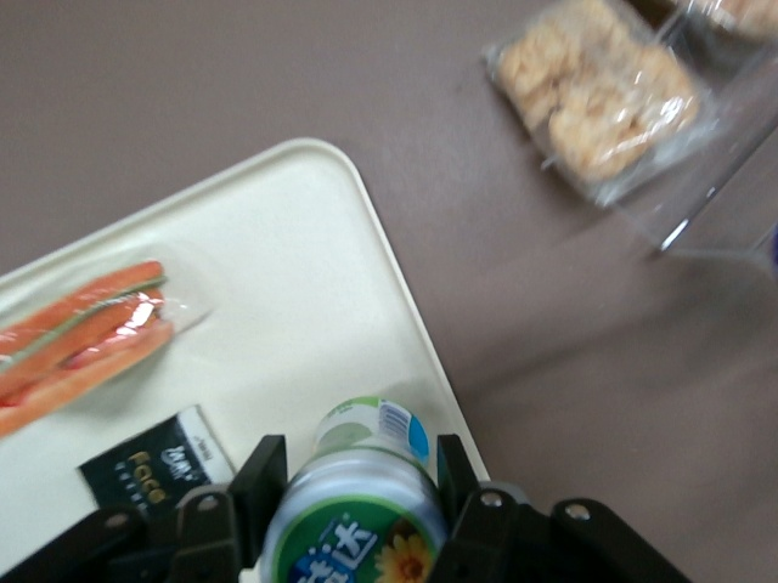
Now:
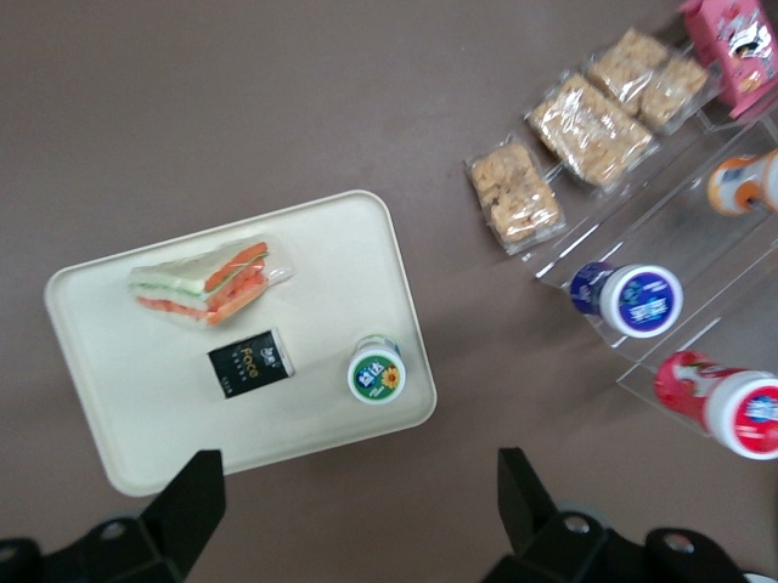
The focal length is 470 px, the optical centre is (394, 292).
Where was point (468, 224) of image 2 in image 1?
[508, 171]
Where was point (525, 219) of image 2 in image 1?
[627, 124]
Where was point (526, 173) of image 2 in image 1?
[611, 38]
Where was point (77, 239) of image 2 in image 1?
out of view
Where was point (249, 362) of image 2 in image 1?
[147, 477]
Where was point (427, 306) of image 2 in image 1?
[454, 333]
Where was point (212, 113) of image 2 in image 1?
[43, 58]
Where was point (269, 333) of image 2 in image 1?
[175, 419]
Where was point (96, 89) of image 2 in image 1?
out of view
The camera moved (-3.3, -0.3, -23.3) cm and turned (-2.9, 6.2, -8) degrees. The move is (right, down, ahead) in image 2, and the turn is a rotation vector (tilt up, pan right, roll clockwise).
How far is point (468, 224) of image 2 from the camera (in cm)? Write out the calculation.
In image 1: (508, 171)
Lens distortion: small
With the camera's turn undone = (508, 171) rotated by (2.9, -6.2, 8) degrees = (474, 162)
Shift in y = 162 - 224 = -62 px
Pixels from centre = 162 - 292 = -130 px
Depth = (focal length × move down - pixels from centre × move ahead) / shift = (470 × (-0.3) - (-130) × (-23.3)) / (-62) = (-141 - 3029) / (-62) = -3170 / (-62) = 51.1 cm
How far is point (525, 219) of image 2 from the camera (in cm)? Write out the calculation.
In image 1: (627, 124)
Lens distortion: small
With the camera's turn undone = (627, 124) rotated by (2.9, -6.2, 8) degrees = (592, 135)
Shift in y = 135 - 219 = -84 px
Pixels from centre = 135 - 292 = -157 px
Depth = (focal length × move down - pixels from centre × move ahead) / shift = (470 × (-0.3) - (-157) × (-23.3)) / (-84) = (-141 - 3658.1) / (-84) = -3799.1 / (-84) = 45.2 cm
